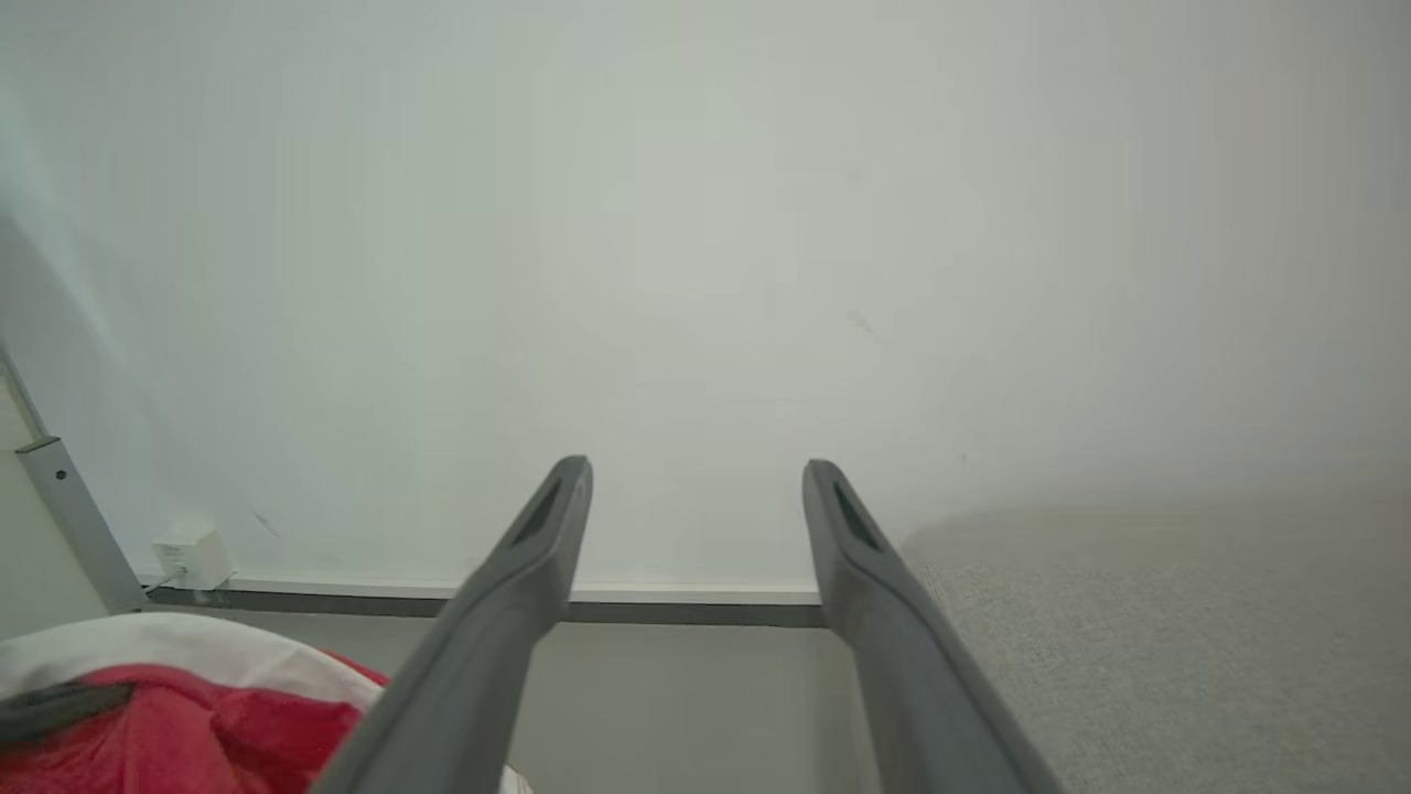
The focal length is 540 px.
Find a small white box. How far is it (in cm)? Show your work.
Position in the image: (187, 556)
Edges: (180, 524), (204, 590)
Apparent size = sqrt((204 - 180)**2 + (590 - 524)**2) = 70 px
Actual size ~ 11.5 cm
Depth = focal length * actual size / apparent size = 540 * 11.5 / 70 = 88.7 cm
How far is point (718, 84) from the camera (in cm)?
52.4
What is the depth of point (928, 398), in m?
0.628
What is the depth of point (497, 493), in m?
0.755
